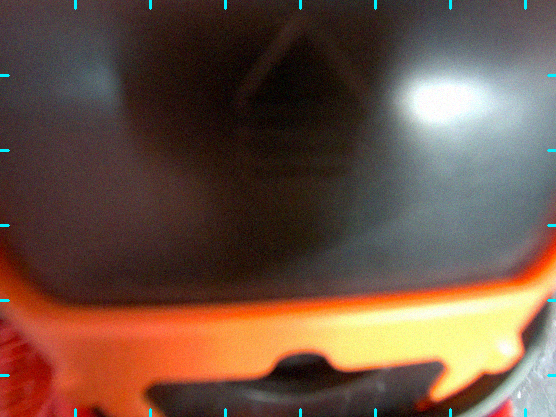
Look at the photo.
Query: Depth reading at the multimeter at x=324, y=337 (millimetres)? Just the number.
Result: 53
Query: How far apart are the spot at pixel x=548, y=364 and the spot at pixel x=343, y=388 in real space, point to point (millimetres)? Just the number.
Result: 352
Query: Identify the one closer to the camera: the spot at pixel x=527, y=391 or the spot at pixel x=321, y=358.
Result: spot at pixel x=321, y=358
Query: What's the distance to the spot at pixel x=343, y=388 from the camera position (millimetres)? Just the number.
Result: 60
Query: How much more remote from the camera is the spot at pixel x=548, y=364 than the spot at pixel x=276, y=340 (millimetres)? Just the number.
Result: 189
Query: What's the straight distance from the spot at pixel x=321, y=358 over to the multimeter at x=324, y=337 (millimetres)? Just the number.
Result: 11
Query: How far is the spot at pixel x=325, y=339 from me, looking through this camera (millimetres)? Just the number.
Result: 53
